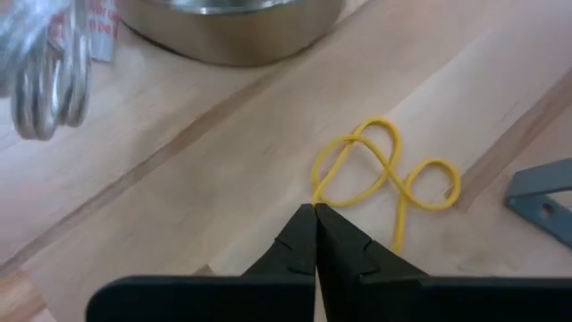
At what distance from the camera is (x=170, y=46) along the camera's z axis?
13.2 cm

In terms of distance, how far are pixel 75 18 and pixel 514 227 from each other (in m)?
0.186

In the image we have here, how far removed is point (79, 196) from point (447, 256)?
0.508ft

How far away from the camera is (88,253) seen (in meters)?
0.111

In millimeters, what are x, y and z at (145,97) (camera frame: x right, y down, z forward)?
(-64, -29, 128)

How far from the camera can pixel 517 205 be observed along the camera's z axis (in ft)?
0.423

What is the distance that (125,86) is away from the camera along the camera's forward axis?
5.05 inches

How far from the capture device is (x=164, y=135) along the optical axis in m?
0.124

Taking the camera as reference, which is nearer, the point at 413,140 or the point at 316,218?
the point at 316,218

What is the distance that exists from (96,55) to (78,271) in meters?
0.080

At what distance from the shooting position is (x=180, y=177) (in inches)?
4.76

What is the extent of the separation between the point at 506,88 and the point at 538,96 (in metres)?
0.018

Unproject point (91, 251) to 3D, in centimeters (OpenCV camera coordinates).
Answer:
(-7.7, 3.4, 11.1)

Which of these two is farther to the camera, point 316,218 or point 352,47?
point 352,47

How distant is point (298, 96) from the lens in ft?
0.440

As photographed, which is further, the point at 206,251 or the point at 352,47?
the point at 352,47

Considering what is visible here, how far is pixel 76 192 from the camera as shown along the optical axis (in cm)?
11.6
